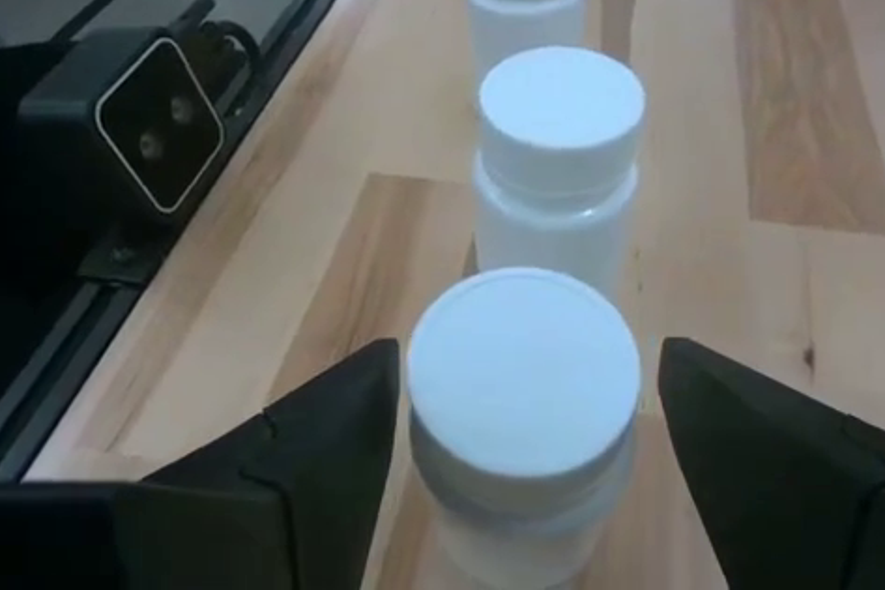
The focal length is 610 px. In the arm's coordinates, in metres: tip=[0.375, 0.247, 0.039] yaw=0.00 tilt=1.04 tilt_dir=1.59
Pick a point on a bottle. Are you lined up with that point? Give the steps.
Bottle: pixel (522, 377)
Where the gripper would land if lowered vertically: (531, 360)
Offset right in the image ≈ -0.002 m
Offset up in the image ≈ -0.012 m
Image right, in the arm's axes = (cos(yaw), sin(yaw)) = (cos(0.00), sin(0.00)) = (1.000, 0.000)
Image up, in the arm's axes = (-sin(yaw), cos(yaw)) = (0.000, 1.000)
Move = offset right × image right + offset up × image up = -0.002 × (1.000, 0.000) + (-0.012) × (0.000, 1.000) = (-0.002, -0.012) m
New position = tip + move = (0.375, 0.247) + (-0.002, -0.012) = (0.373, 0.235) m
Distance to move = √((-0.002)² + (-0.012)²) = 0.012 m
Lined up (within 0.02 m)? 0.012 < 0.02, so yes
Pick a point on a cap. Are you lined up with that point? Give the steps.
Cap: pixel (560, 94)
Where the gripper would land if lowered vertically: (531, 360)
Offset right in the image ≈ 0.009 m
Offset up in the image ≈ 0.054 m
Image right, in the arm's axes = (cos(yaw), sin(yaw)) = (cos(0.00), sin(0.00)) = (1.000, 0.000)
Image up, in the arm's axes = (-sin(yaw), cos(yaw)) = (0.000, 1.000)
Move = offset right × image right + offset up × image up = 0.009 × (1.000, 0.000) + 0.054 × (0.000, 1.000) = (0.009, 0.054) m
New position = tip + move = (0.375, 0.247) + (0.009, 0.054) = (0.384, 0.301) m
Distance to move = √(0.009² + 0.054²) = 0.055 m
Lined up (within 0.02 m)? 0.055 ≥ 0.02, so no
